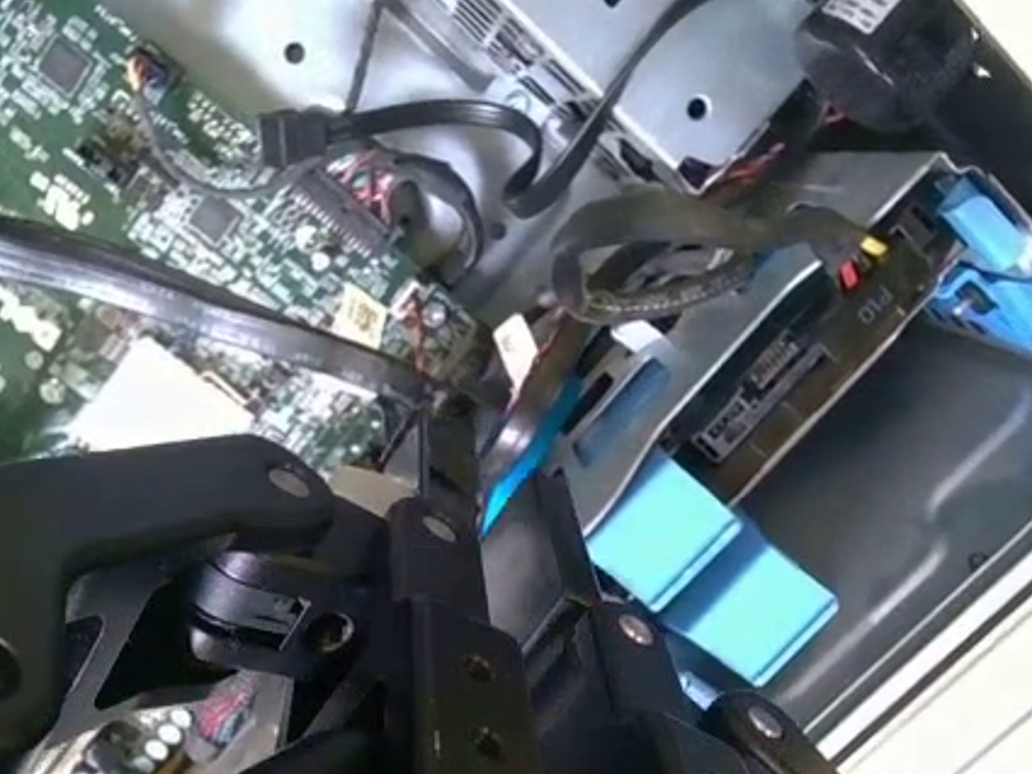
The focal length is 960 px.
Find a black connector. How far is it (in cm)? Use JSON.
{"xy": [295, 137], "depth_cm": 26.7}
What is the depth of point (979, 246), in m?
0.174
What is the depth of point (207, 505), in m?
0.098
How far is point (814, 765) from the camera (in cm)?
11.3
